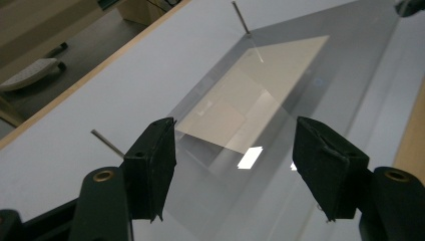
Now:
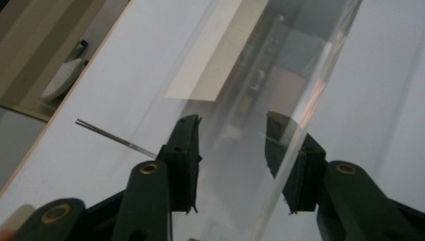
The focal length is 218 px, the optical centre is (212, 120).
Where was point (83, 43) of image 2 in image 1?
[63, 45]
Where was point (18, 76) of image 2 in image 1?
out of view
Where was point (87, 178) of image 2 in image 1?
[71, 185]
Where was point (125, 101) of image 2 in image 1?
[126, 121]
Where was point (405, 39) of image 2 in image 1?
[353, 128]
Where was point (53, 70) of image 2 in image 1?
[24, 64]
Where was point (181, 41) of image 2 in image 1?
[189, 83]
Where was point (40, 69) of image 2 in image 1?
[9, 59]
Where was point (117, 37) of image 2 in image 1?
[126, 61]
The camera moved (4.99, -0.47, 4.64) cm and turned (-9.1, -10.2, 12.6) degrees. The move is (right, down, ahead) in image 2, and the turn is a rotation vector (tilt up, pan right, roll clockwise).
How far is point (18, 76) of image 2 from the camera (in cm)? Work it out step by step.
In image 1: out of view, so can't triangulate
Estimated depth ≈ 109.0 cm
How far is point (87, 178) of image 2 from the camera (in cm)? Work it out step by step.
In image 1: (71, 185)
Lens distortion: small
Corrected for the turn = (71, 185) rotated by (9.1, 10.2, -12.6) degrees = (136, 167)
Disparity in x = 136 − 87 = 49 px
Pixels from centre = 136 − 212 = -76 px
Depth = (focal length × move right − pixels from centre × move ahead) ÷ disparity = (218 × 4.99 − (-76) × 4.64) ÷ 49 = (1087.82 − (-352.64)) ÷ 49 = 1440.46 ÷ 49 = 29.4 cm
